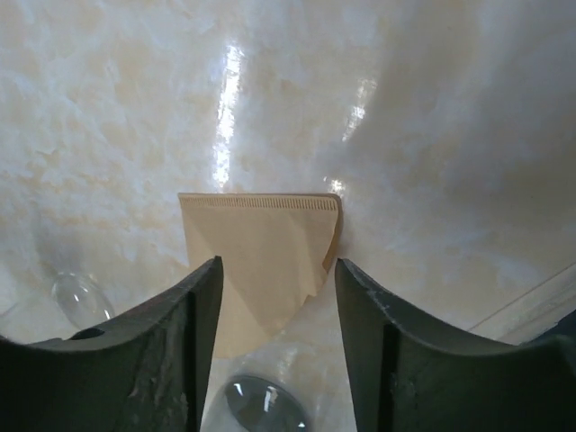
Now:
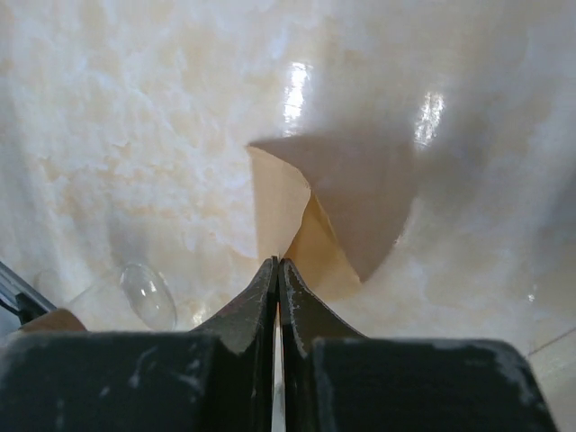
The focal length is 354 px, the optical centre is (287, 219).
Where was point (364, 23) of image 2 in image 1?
[298, 57]
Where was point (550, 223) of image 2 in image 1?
[456, 241]
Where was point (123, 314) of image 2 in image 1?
[58, 325]
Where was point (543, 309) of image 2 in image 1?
[450, 310]
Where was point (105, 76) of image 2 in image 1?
[24, 78]
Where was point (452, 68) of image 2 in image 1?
[377, 106]
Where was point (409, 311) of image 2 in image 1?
hidden
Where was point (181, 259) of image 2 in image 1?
[120, 269]
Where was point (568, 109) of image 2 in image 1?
[468, 149]
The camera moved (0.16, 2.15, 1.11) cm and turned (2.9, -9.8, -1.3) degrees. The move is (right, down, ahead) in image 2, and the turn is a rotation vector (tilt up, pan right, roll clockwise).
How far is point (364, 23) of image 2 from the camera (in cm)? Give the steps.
Same point in image 1: (298, 57)
Lens distortion: small
With the camera's turn undone = (298, 57) rotated by (-2.9, 9.8, 1.3) degrees = (362, 76)
Shift in y = 76 - 23 = 53 px
Pixels from centre = 76 - 219 = -143 px
Depth = (focal length * move down - pixels from centre * move ahead) / shift = (354 * 2.15 - (-143) * 1.11) / 53 = (761.1 - (-158.73)) / 53 = 919.83 / 53 = 17.4 cm
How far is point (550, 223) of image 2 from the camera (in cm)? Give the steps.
Same point in image 1: (456, 241)
Lens distortion: small
With the camera's turn undone = (456, 241) rotated by (-2.9, 9.8, 1.3) degrees = (538, 267)
Shift in y = 267 - 223 = 44 px
Pixels from centre = 267 - 219 = 48 px
Depth = (focal length * move down - pixels from centre * move ahead) / shift = (354 * 2.15 - 48 * 1.11) / 44 = (761.1 - 53.28) / 44 = 707.82 / 44 = 16.1 cm
